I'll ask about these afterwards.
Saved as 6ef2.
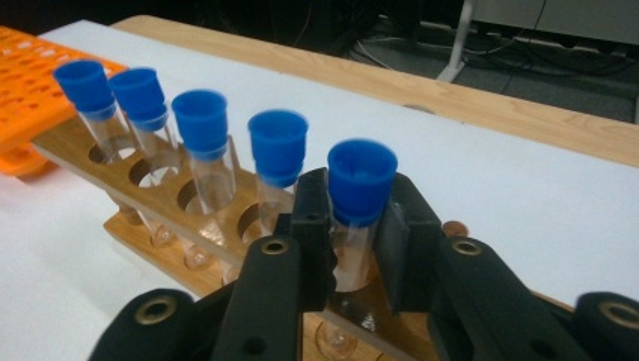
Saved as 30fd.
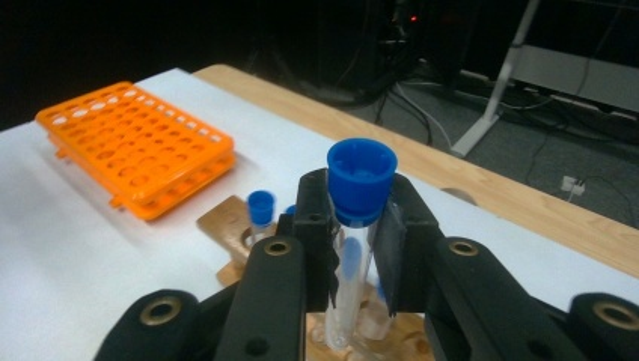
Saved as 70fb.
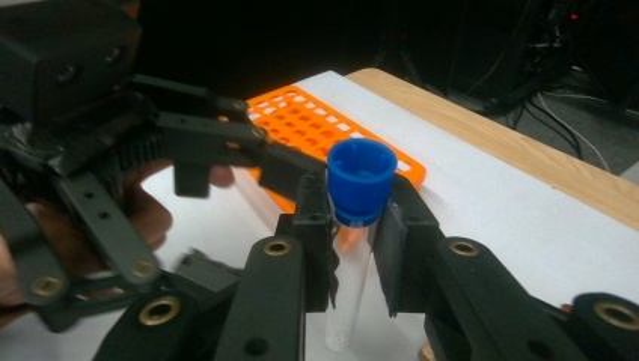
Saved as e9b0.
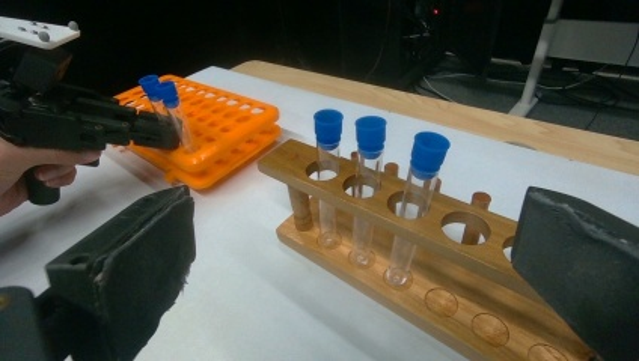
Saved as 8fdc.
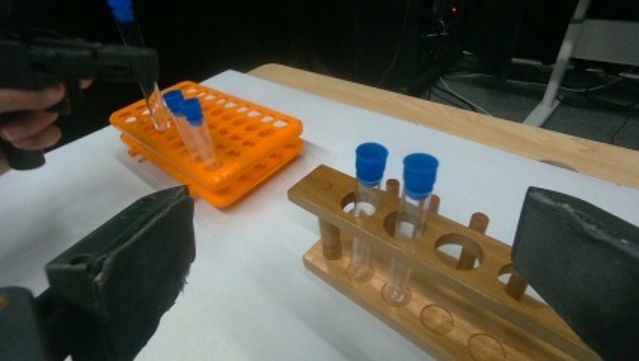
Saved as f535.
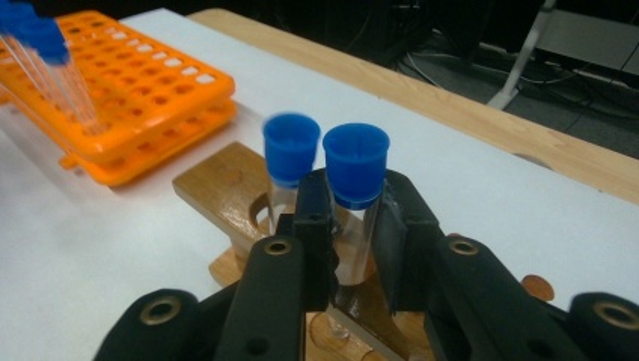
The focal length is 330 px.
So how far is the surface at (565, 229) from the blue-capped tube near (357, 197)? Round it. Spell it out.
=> Twenty-two centimetres
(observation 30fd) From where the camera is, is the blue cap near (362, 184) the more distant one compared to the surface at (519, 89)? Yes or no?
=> No
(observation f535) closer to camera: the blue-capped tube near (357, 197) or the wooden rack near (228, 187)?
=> The blue-capped tube
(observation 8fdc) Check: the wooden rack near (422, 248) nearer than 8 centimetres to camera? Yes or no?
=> No
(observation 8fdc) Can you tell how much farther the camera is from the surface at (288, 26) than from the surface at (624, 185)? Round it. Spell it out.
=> One hundred twenty-nine centimetres
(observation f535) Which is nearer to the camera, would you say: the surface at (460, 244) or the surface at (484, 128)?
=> The surface at (460, 244)
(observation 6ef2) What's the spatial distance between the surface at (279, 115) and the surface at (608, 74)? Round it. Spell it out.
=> Two hundred one centimetres
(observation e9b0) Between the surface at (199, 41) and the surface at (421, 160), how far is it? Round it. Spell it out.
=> One hundred thirty-nine centimetres
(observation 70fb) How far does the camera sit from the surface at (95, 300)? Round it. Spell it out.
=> Ten centimetres
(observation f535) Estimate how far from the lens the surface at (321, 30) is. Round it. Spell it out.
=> One hundred fifty-two centimetres
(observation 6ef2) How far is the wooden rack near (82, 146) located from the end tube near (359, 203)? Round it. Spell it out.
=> Fifteen centimetres
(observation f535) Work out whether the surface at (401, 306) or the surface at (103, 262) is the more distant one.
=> The surface at (103, 262)
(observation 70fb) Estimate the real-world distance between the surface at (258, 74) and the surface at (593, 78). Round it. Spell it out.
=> One hundred fifty-three centimetres
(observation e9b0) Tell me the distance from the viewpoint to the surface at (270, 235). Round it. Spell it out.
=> Twenty-nine centimetres
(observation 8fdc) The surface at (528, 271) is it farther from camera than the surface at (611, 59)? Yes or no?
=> No
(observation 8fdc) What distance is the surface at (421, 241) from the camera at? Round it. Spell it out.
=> Seventeen centimetres
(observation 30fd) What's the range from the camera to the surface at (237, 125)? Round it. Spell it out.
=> Forty-eight centimetres
